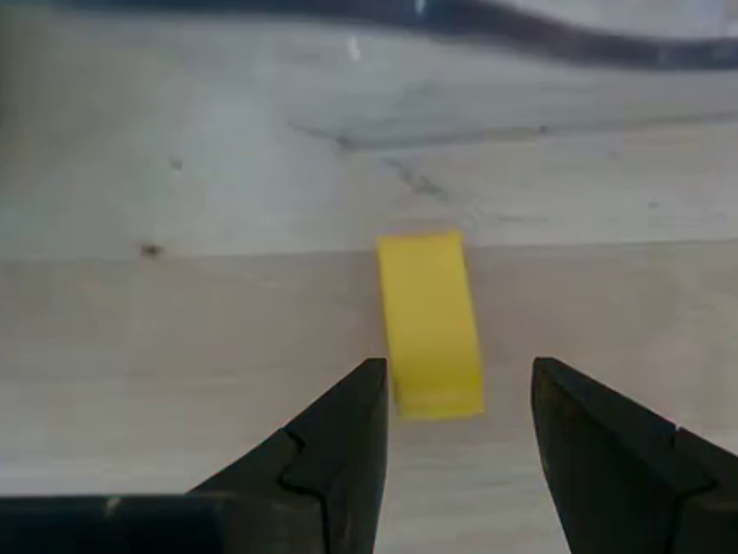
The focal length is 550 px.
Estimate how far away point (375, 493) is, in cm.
8.9
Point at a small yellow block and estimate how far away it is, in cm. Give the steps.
Pixel: (433, 358)
Edge pixels: (421, 236), (441, 418)
Apparent size = sqrt((441 - 421)^2 + (418 - 236)^2) = 183 px
Real size ≈ 3.6 cm
Depth = focal length * real size / apparent size = 550 * 3.6 / 183 = 10.8 cm
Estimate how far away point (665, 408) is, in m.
0.133
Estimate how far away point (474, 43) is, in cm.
12.3
